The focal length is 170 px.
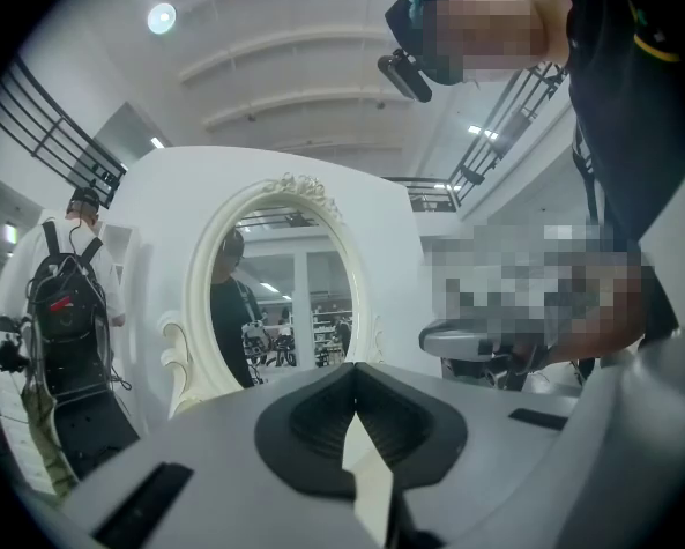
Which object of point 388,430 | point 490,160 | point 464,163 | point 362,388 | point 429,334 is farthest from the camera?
point 464,163

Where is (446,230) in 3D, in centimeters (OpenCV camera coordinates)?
(172.4, -73.9, 260.8)

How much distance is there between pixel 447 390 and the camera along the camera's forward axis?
0.06 meters

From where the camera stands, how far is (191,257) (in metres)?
0.27

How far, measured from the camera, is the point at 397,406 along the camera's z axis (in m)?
0.06

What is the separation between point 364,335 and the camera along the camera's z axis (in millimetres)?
574

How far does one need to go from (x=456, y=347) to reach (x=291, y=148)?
5.90 m

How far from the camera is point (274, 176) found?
17.41 inches

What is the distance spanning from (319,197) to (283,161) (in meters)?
0.96

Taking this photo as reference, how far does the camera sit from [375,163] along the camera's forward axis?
4781 mm

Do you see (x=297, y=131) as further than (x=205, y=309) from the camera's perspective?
Yes

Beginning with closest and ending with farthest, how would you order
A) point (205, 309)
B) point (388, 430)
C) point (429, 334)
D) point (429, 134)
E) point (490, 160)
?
1. point (388, 430)
2. point (429, 334)
3. point (205, 309)
4. point (490, 160)
5. point (429, 134)

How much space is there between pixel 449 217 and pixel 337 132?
3.83 meters

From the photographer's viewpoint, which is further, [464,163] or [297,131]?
[297,131]

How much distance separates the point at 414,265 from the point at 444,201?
9.320 feet

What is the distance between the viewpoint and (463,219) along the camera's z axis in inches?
102.86

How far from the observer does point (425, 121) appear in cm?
322.9

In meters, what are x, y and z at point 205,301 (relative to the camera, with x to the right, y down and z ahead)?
(-0.250, 0.047, 0.271)

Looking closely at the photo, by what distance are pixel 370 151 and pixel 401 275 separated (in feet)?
17.02

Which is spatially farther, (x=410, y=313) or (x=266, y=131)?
(x=266, y=131)

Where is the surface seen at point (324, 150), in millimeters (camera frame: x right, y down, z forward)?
(-564, -3662, 4566)

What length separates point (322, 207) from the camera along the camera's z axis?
0.56 metres

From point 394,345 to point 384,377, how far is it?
0.71m
